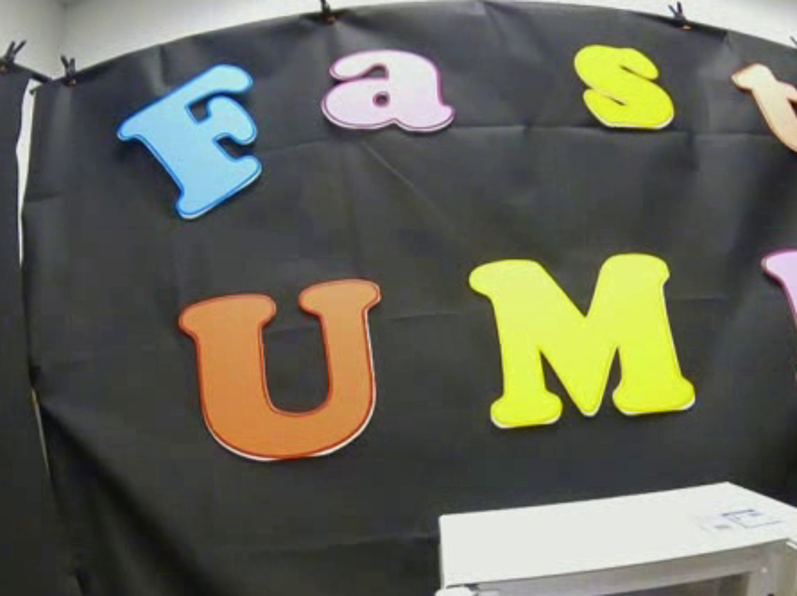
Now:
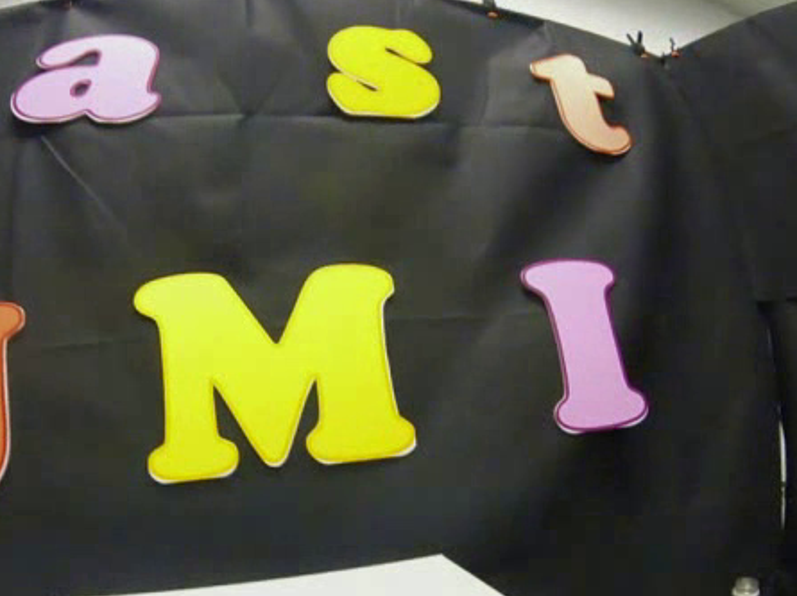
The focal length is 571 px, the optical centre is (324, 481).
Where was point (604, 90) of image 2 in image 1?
[794, 96]
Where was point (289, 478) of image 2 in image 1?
[598, 426]
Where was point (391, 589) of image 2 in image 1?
[709, 498]
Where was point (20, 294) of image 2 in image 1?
[371, 273]
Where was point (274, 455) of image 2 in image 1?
[589, 407]
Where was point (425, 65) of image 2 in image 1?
[655, 80]
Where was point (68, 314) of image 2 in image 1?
[414, 290]
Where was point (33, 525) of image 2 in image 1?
[386, 463]
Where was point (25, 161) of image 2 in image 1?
[351, 162]
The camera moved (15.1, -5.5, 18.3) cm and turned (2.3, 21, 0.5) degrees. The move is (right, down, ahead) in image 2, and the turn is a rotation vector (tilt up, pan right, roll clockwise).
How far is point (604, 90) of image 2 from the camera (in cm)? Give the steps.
Match in image 1: (794, 96)
Lens distortion: too large to triangulate
Depth ~ 73.3 cm
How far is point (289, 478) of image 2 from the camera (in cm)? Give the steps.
Match in image 1: (598, 426)
Lens distortion: too large to triangulate
Depth ~ 70.0 cm
